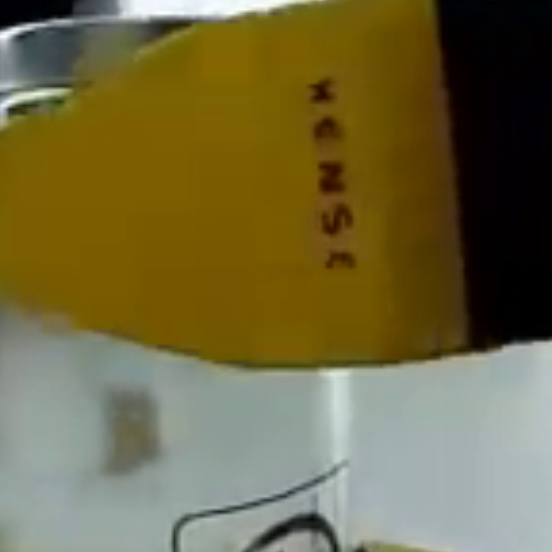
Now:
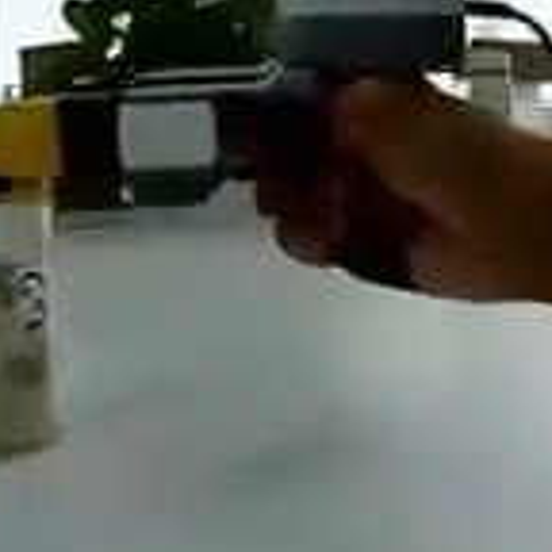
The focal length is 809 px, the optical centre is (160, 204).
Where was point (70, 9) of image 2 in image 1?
hidden
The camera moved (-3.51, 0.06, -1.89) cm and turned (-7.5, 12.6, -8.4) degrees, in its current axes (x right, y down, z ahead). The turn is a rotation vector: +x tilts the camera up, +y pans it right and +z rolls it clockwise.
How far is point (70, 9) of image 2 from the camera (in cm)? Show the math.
Same point in image 1: hidden, so can't triangulate
Depth by eye ≈ 104.4 cm
